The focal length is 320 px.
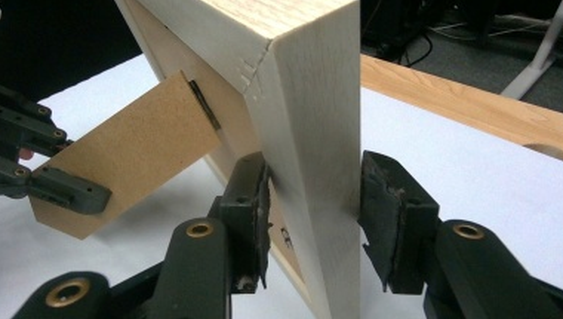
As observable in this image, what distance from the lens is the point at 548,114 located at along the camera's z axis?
1.142ft

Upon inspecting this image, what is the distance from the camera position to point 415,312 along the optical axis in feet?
0.672

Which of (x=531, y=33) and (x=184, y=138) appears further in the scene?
(x=531, y=33)

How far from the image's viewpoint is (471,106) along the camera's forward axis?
37.2 cm

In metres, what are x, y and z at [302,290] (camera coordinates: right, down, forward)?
(0.014, 0.087, 0.212)

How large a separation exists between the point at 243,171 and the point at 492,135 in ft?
1.006

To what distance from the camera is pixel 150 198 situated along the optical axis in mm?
304

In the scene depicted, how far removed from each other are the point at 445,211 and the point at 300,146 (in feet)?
0.738

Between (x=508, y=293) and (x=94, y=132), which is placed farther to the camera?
(x=94, y=132)

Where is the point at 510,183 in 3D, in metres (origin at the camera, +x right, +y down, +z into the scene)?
(0.192, 0.020, 0.267)

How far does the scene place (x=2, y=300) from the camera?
24.6 cm

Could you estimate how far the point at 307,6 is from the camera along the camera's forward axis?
0.063 metres

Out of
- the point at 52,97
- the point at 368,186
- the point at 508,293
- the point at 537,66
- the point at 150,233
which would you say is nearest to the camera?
the point at 508,293

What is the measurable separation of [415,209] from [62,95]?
542 mm

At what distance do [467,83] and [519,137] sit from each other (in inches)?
48.72

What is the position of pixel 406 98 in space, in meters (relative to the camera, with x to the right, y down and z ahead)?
(0.154, -0.075, 0.396)

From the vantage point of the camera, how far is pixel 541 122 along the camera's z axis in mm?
340

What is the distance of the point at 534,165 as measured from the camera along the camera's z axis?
27.6 cm

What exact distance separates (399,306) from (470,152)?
16.7cm

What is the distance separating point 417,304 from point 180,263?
199 millimetres

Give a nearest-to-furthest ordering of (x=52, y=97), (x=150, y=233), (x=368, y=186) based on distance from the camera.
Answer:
(x=368, y=186) → (x=150, y=233) → (x=52, y=97)

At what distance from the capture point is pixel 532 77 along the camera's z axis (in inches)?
52.62

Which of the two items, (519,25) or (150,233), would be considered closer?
(150,233)
